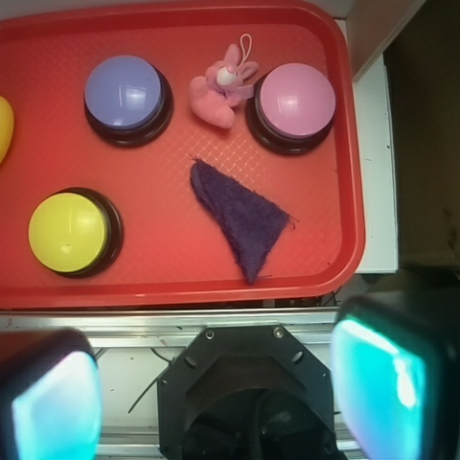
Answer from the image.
Q: Depth to the tray, please. Answer in cm. A rough figure will do.
A: 31 cm
Q: Depth to the purple button @ x=123, y=98, please. Answer in cm. A rough figure will do.
A: 28 cm
Q: Would the purple button @ x=123, y=98 make it through a 10 cm-wide passage? Answer yes or no.
A: Yes
Q: need distance the purple button @ x=123, y=98 to the tray @ x=35, y=61
Answer in cm. A rough figure will do.
A: 13 cm
